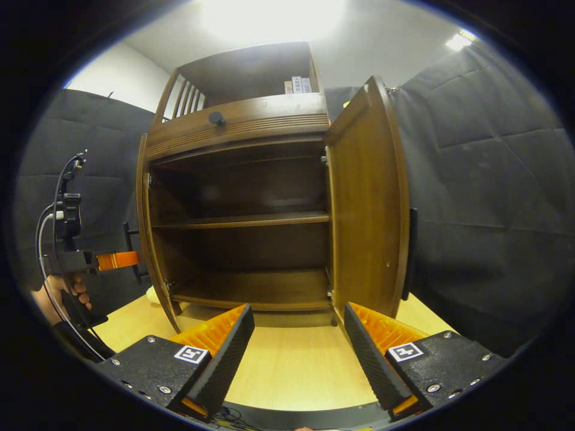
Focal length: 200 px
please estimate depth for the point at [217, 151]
17.9 inches.
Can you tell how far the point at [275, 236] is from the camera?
31.7 inches.
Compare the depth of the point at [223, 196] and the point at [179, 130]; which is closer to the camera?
The point at [179, 130].
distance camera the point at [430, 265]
25.8 inches.
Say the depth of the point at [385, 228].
8.2 inches.
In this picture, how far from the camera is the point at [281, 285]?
24.9 inches.
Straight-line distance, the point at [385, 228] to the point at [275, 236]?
24.6 inches.
